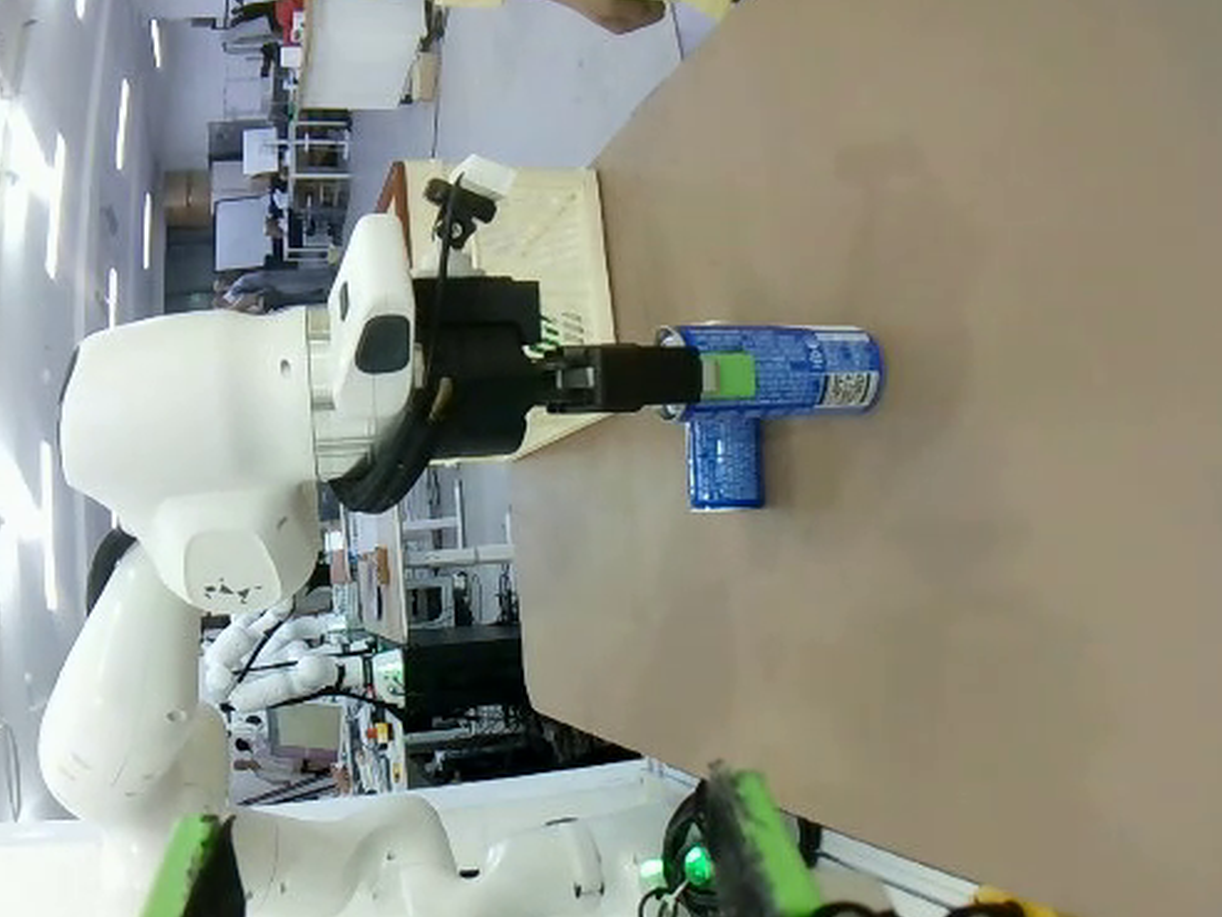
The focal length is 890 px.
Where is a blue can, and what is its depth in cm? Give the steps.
Location: (738, 475)
Edge pixels: (689, 460), (761, 457)
Apparent size = sqrt((761 - 689)^2 + (460 - 457)^2) = 72 px
True size: about 5.1 cm
Depth = focal length * true size / apparent size = 890 * 5.1 / 72 = 63.0 cm
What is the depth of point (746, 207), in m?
0.60
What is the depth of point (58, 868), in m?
1.53
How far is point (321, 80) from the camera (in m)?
4.49
